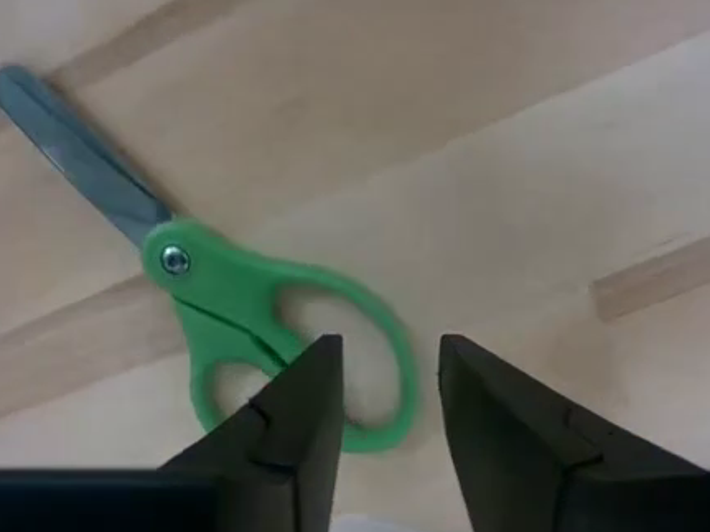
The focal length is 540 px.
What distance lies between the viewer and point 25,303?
135 mm

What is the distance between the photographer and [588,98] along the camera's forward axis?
0.379 feet

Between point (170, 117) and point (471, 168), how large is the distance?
69 mm

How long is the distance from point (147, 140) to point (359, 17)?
0.055 metres

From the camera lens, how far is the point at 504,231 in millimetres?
125

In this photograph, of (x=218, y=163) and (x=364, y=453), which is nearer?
(x=218, y=163)

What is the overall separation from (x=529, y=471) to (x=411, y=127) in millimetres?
77

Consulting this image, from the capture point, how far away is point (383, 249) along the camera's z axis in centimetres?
12.7

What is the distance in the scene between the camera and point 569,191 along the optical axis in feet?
0.400

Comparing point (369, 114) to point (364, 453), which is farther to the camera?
point (364, 453)

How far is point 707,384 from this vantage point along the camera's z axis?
0.136 metres

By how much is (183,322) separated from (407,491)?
7.7 cm

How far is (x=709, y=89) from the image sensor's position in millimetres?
114

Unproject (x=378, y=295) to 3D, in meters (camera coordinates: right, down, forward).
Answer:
(0.006, 0.007, 0.130)

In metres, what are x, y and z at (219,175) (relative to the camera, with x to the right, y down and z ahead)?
(-0.031, -0.021, 0.123)

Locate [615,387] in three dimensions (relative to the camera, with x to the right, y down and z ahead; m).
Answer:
(0.066, 0.031, 0.137)

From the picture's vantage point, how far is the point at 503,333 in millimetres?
133

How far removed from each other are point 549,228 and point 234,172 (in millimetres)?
74

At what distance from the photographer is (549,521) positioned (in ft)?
0.206

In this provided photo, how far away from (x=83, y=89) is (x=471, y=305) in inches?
4.06
